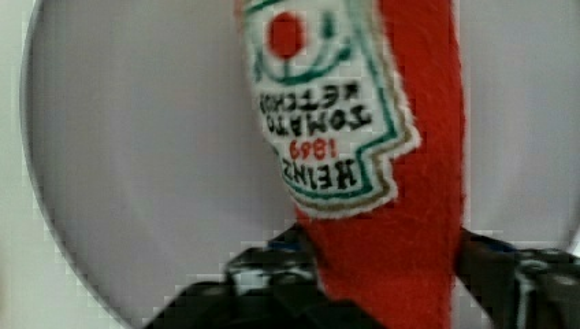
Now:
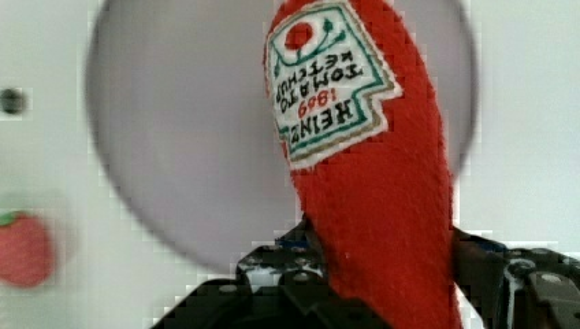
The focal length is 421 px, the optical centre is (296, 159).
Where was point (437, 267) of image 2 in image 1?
moved
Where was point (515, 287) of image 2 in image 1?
on the gripper
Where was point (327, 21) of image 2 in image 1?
moved
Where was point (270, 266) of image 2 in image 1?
on the gripper
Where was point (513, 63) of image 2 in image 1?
out of view
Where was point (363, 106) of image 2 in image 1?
moved
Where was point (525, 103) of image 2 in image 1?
out of view
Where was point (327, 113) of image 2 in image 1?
moved
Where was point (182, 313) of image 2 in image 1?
on the gripper
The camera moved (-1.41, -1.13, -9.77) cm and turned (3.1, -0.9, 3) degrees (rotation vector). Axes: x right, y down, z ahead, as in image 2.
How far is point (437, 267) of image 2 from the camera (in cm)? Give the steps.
Same point in image 1: it moved, so can't triangulate
Depth by eye ≈ 14.2 cm
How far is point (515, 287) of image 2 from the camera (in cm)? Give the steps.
Same point in image 1: it moves with the camera, so can't triangulate
Depth by eye ≈ 11.6 cm
